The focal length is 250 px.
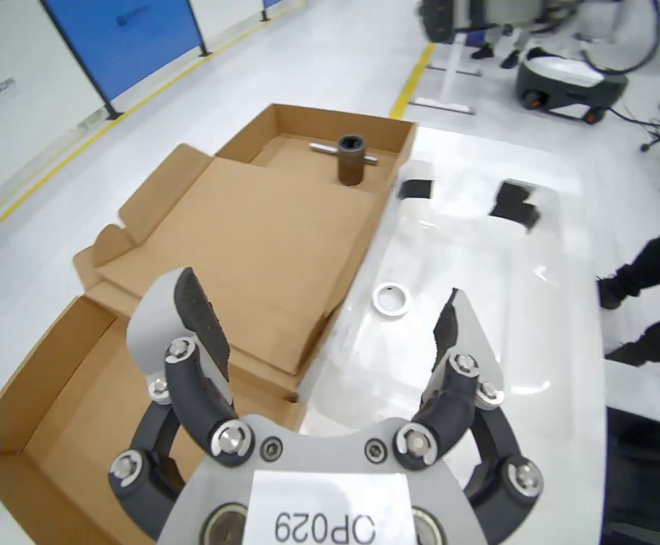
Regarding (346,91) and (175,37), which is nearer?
(346,91)

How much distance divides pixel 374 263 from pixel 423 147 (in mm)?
358

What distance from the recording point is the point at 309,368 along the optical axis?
0.765ft

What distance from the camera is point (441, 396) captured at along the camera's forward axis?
2.86 inches

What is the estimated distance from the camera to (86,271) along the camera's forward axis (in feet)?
1.037

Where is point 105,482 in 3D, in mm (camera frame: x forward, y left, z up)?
(246, 237, -226)

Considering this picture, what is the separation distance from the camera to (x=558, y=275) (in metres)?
0.339

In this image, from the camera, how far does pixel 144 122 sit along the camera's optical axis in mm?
2108

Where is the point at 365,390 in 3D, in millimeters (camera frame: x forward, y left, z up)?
(278, -52, -128)

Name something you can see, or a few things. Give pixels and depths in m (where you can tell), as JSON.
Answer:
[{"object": "silver ring", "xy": [392, 300]}, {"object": "steel rod", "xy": [323, 148], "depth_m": 0.522}, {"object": "dark cylinder", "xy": [350, 160], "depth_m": 0.424}]

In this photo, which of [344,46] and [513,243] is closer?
[513,243]

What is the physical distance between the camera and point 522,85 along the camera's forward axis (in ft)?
5.623

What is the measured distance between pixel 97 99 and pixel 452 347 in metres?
3.301

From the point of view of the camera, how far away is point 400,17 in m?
3.145

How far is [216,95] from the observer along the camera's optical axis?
2246 millimetres

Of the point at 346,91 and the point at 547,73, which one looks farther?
the point at 346,91

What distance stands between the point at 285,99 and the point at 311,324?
2.425 meters

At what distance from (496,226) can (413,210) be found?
4.92 inches
